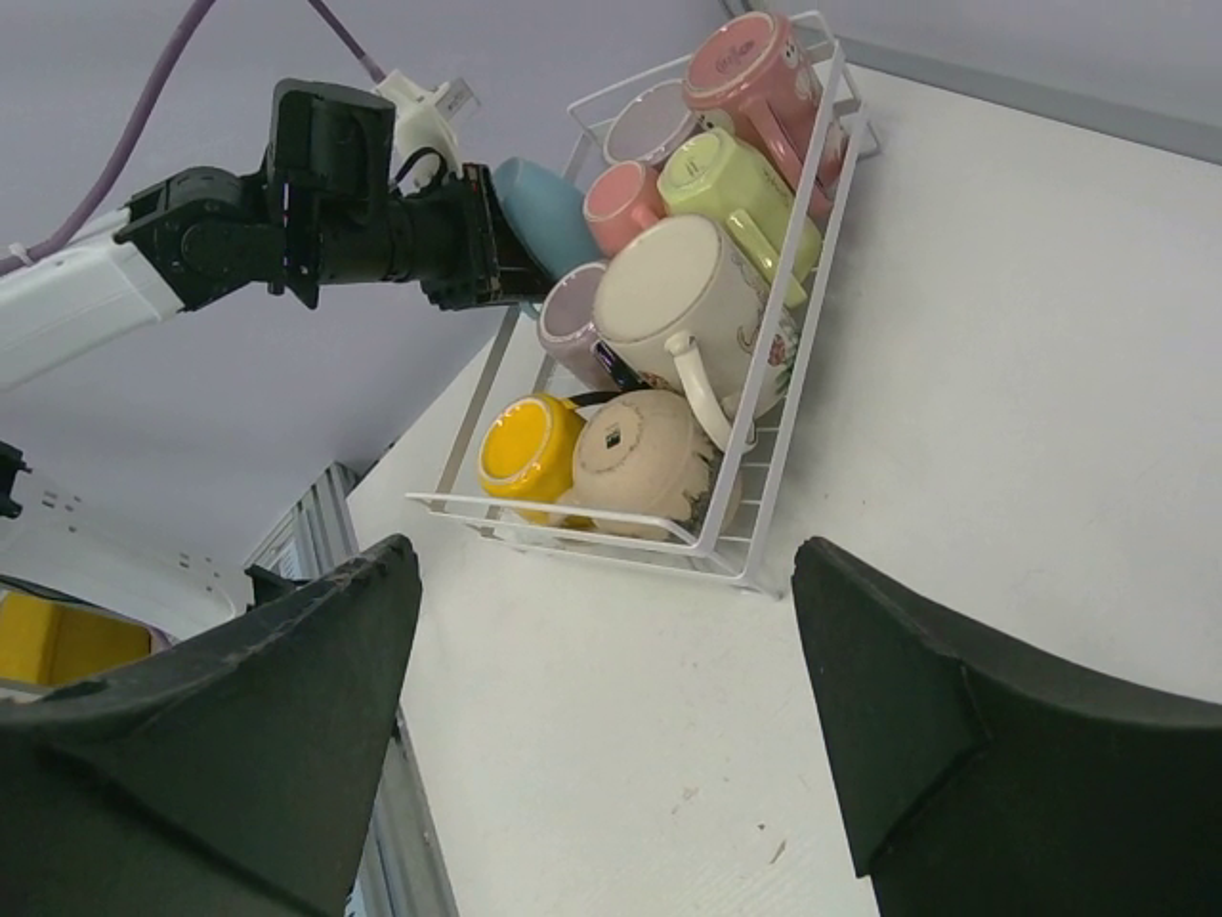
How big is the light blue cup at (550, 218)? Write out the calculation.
Real size: about 8.9 cm
Edges: (522, 159), (573, 268)
Apparent size = sqrt((573 - 522)^2 + (268 - 159)^2) = 120 px
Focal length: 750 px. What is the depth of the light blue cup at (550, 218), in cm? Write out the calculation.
Distance from the camera = focal length * real size / apparent size = 750 * 8.9 / 120 = 55.6 cm
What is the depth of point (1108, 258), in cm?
45.8
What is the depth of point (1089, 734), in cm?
5.8
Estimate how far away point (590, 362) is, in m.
0.541
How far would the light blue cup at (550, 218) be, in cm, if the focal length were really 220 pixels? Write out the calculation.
Distance from the camera = focal length * real size / apparent size = 220 * 8.9 / 120 = 16.3 cm
